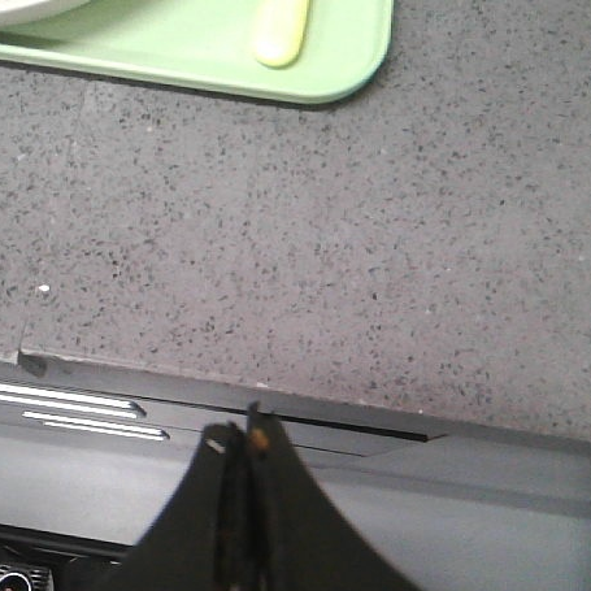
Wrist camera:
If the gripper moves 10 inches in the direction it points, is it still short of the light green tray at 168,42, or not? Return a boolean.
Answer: False
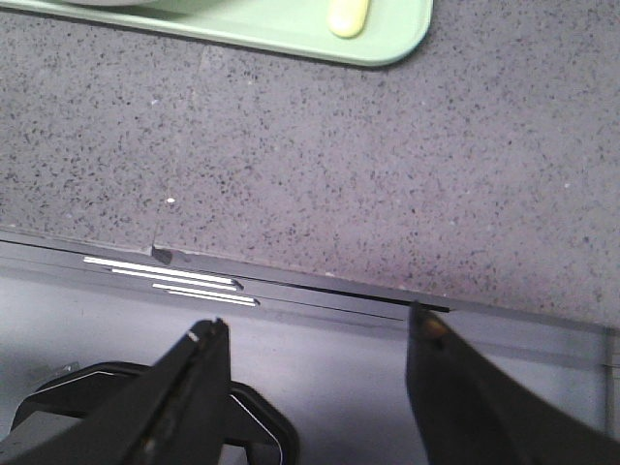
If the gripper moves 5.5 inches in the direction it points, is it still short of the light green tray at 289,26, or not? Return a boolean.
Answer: True
